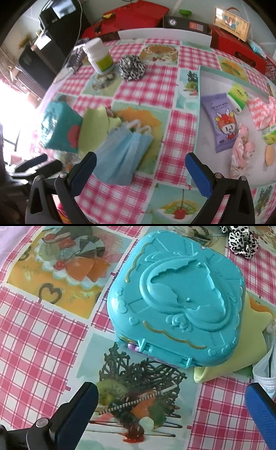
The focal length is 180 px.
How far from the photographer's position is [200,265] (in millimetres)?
98

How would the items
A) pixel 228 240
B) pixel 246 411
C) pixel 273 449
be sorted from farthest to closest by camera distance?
pixel 228 240 > pixel 246 411 > pixel 273 449

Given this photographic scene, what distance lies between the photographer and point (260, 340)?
152 mm

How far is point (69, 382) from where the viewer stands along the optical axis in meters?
0.155

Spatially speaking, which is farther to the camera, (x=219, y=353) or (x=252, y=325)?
(x=252, y=325)

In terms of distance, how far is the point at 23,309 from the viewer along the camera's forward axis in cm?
16.2

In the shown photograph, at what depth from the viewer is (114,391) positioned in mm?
158

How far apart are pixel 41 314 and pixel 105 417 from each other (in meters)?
0.114

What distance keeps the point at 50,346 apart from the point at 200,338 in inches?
5.30

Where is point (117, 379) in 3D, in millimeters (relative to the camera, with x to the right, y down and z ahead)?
(-19, 37, 162)

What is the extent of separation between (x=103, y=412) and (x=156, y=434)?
0.168ft

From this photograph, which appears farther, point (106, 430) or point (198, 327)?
point (106, 430)

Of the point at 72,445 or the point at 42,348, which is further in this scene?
the point at 42,348

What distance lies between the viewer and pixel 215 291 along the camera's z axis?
3.78 inches

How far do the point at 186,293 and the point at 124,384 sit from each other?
10.1cm

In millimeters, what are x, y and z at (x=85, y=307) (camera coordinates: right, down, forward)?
(-52, -29, 173)

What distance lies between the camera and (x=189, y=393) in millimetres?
166

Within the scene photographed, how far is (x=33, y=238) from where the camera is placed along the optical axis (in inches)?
6.91

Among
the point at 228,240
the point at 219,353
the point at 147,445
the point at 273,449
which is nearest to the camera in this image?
the point at 273,449

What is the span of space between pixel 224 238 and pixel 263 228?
0.484 ft

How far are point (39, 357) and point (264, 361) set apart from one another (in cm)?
22.6

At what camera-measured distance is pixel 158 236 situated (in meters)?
0.105

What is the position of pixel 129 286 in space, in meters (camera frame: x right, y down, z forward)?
(-0.005, -0.027, 0.093)
